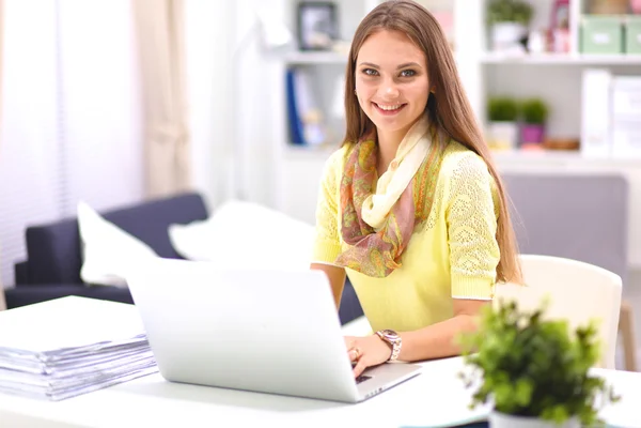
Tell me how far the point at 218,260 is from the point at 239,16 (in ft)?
5.49

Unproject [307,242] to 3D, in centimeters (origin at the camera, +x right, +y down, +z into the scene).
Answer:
(-5, 11, 392)

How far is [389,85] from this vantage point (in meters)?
1.85

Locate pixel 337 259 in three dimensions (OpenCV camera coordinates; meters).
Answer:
(0.03, 0.09, 1.91)

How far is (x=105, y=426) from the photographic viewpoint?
4.58ft

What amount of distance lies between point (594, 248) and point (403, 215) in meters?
2.53

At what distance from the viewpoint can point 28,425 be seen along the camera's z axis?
1.48 metres

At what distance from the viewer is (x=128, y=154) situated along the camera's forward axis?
430cm

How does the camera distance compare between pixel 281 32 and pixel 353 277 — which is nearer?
pixel 353 277

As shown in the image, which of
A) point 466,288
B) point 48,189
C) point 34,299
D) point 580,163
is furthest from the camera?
point 580,163

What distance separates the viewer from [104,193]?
4.13m

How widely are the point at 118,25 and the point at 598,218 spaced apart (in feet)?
7.03

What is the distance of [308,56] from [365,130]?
2.86 m

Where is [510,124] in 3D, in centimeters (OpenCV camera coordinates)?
(87, -41, 466)

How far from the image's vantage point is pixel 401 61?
6.07 feet

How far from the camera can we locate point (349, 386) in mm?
1432

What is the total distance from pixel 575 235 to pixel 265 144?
1662 millimetres

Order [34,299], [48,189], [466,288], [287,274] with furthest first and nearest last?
[48,189] → [34,299] → [466,288] → [287,274]

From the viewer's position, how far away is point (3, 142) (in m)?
3.43

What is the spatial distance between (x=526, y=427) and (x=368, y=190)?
932 mm

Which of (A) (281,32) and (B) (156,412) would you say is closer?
(B) (156,412)

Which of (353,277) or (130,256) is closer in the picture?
(353,277)

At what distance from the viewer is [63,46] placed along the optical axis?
3.80 meters
